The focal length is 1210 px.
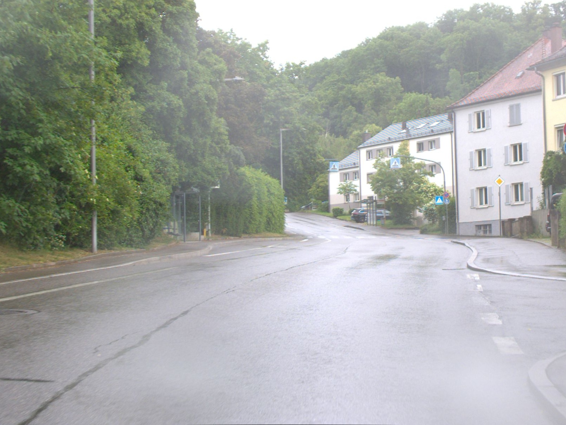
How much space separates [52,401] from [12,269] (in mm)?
17006

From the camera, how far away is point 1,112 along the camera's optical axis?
27.4 m

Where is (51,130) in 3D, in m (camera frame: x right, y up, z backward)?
(-5.32, 1.87, -27.78)

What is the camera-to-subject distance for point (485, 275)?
82.0 feet

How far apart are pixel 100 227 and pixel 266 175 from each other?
45.2m

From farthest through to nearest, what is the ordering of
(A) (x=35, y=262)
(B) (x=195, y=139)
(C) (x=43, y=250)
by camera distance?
(B) (x=195, y=139)
(C) (x=43, y=250)
(A) (x=35, y=262)

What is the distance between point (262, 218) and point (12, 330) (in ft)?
203

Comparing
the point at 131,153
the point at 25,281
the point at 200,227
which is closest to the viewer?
the point at 25,281

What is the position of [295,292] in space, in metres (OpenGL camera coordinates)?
(0.21, -1.28, -19.52)

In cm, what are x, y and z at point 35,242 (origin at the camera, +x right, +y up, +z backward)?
(-592, -70, -2893)

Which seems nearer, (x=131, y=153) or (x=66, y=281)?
(x=66, y=281)

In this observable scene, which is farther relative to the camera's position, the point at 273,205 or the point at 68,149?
the point at 273,205

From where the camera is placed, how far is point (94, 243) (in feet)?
106

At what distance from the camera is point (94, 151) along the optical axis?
101 ft

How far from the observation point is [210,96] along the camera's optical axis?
42.8m

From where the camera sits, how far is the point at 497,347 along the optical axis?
41.6ft

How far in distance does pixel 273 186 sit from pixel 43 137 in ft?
168

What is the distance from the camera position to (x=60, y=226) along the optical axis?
29923 mm

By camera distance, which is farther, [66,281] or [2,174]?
[2,174]

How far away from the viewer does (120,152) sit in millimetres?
32811

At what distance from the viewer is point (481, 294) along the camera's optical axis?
19.8 m

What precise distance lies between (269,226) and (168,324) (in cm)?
6306

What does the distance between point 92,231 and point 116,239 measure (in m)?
0.91
